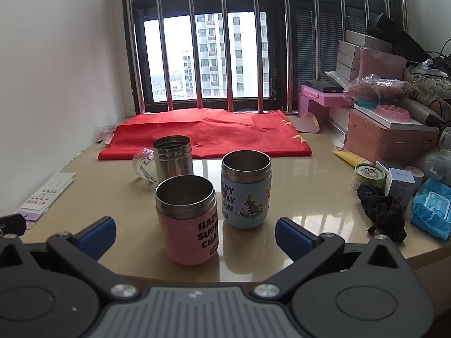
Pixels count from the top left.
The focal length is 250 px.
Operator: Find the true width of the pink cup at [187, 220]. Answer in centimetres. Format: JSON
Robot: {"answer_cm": 7.6}
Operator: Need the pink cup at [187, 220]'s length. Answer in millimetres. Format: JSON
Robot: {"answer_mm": 132}
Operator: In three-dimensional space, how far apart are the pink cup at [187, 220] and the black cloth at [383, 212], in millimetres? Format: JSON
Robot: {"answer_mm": 342}
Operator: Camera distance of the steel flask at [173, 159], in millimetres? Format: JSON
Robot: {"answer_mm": 383}
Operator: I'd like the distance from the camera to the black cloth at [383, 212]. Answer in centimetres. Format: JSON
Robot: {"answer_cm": 33.3}
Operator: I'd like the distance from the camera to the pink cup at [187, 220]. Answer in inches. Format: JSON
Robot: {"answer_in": 11.6}
